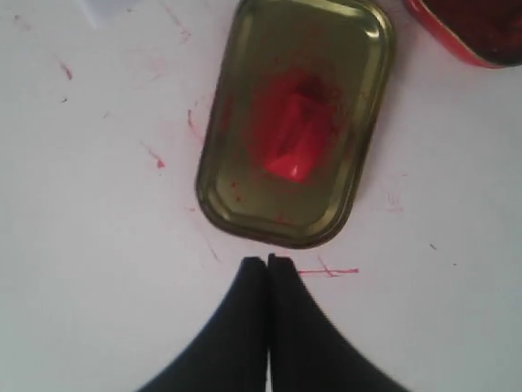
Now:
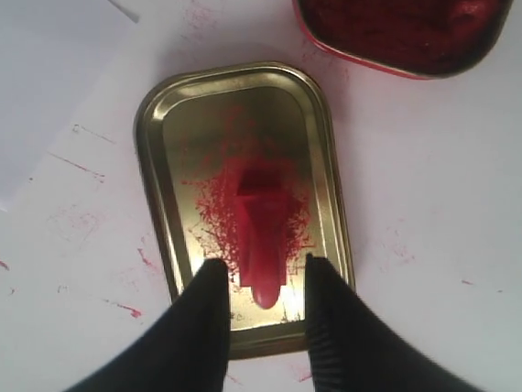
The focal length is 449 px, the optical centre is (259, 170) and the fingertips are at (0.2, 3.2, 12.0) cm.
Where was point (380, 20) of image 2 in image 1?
[463, 5]
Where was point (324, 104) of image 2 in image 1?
[390, 55]
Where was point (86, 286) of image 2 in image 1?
[130, 123]
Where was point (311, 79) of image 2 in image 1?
[390, 29]
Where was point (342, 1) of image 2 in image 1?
out of view
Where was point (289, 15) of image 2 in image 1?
out of view
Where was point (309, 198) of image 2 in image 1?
[343, 127]
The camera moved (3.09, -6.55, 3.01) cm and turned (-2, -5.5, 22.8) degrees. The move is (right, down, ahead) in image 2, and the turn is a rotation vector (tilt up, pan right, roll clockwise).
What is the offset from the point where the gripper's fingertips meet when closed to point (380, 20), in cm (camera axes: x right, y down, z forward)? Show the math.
Match in image 1: (463, 5)
Lens distortion: small
Without the rotation = (463, 5) rotated by (2, 5.5, -22.8) degrees = (431, -99)
Parallax in y = -99 − 20 = -119 px
Pixels from centre = -99 − 170 = -269 px
Depth = (focal length × move down − pixels from centre × move ahead) ÷ parallax = (449 × (-6.55) − (-269) × 3.01) ÷ (-119) = (-2940.95 − (-809.69)) ÷ (-119) = -2131.26 ÷ (-119) = 17.9 cm
Right of the camera = (x − centre x) × depth ÷ focal length = (380 − 259) × 17.9 ÷ 449 = 4.8 cm
Down from the camera = (y − centre y) × depth ÷ focal length = (20 − 170) × 17.9 ÷ 449 = -6.0 cm
Offset = (right, down, depth) − fingertips = (4.8, -6.0, 17.9) − (0.2, 3.2, 12.0) = (4.6, -9.2, 5.9) cm
Between the fingers? no
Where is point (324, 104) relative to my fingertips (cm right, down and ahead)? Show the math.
Match in image 1: (390, 55)
Lens distortion: small
Without the rotation = (390, 55) rotated by (2, 5.5, -22.8) degrees = (378, -17)
Parallax in y = -17 − 104 = -121 px
Pixels from centre = -17 − 170 = -187 px
Depth = (focal length × move down − pixels from centre × move ahead) ÷ parallax = (449 × (-6.55) − (-187) × 3.01) ÷ (-121) = (-2940.95 − (-562.87)) ÷ (-121) = -2378.08 ÷ (-121) = 19.7 cm
Right of the camera = (x − centre x) × depth ÷ focal length = (324 − 259) × 19.7 ÷ 449 = 2.9 cm
Down from the camera = (y − centre y) × depth ÷ focal length = (104 − 170) × 19.7 ÷ 449 = -2.9 cm
Offset = (right, down, depth) − fingertips = (2.9, -2.9, 19.7) − (0.2, 3.2, 12.0) = (2.7, -6.1, 7.7) cm
Between the fingers? no
